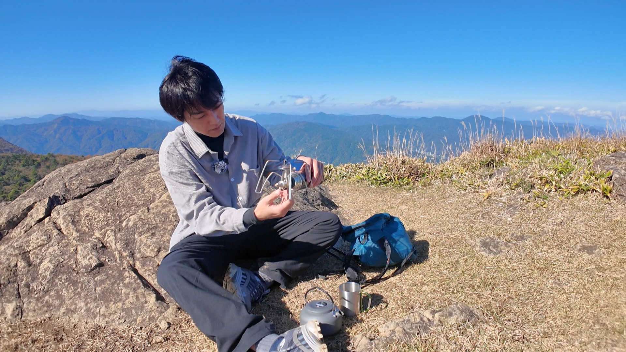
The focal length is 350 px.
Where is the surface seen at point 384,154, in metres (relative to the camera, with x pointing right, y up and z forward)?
(1.55, 0.48, 7.56)

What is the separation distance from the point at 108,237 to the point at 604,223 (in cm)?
486

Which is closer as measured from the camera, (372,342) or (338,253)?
(372,342)

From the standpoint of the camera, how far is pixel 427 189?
20.2 ft

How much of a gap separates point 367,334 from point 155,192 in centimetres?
277

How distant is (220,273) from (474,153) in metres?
5.92

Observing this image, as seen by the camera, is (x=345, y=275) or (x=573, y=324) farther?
(x=345, y=275)

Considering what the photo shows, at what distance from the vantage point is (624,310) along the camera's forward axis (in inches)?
87.4

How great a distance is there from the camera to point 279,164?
297 centimetres

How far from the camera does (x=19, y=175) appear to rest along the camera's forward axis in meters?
23.1

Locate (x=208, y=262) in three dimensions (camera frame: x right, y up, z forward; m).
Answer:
(-0.78, -0.65, 2.61)

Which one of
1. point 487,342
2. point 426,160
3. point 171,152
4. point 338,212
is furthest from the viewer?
point 426,160

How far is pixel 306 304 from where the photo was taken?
2363 millimetres

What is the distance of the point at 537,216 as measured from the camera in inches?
157

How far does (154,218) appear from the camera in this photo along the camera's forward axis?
11.4 ft

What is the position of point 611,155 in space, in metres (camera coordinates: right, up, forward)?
(4.35, 0.29, 5.06)

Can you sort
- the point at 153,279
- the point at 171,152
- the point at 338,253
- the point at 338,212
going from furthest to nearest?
the point at 338,212
the point at 338,253
the point at 153,279
the point at 171,152

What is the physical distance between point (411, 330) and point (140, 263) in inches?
91.1

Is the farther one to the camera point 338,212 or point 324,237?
point 338,212

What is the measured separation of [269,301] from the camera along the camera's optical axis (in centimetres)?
286

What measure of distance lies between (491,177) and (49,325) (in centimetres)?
595

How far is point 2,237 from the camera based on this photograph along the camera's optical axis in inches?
133

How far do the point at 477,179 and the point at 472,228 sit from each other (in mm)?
1997
